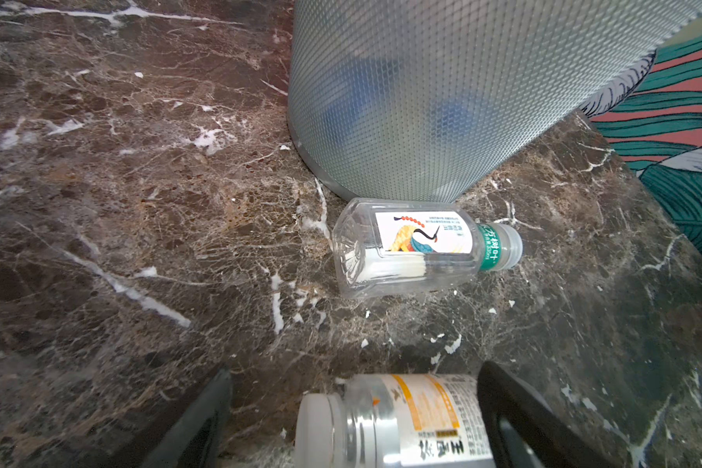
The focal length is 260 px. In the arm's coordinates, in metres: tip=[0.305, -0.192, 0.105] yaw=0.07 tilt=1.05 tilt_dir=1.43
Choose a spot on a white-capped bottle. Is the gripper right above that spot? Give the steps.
White-capped bottle: at (405, 246)
Going straight down, the gripper lands at: (301, 386)
Gap right in the image ≈ 0.048 m
Gap up in the image ≈ 0.071 m
Image right, in the arm's axes = (cos(yaw), sin(yaw)) = (cos(0.07), sin(0.07)) = (0.998, 0.070)
Image up, in the arm's axes = (-sin(yaw), cos(yaw)) = (-0.070, 0.998)
Move = gap right * image right + gap up * image up = 0.048 * (0.998, 0.070) + 0.071 * (-0.070, 0.998) = (0.043, 0.074) m
Target = tip + move = (0.305, -0.192) + (0.043, 0.074) = (0.348, -0.118) m
Length of the move = sqrt(0.043^2 + 0.074^2) = 0.086 m
Lined up (within 0.02 m)? 0.086 >= 0.02, so no
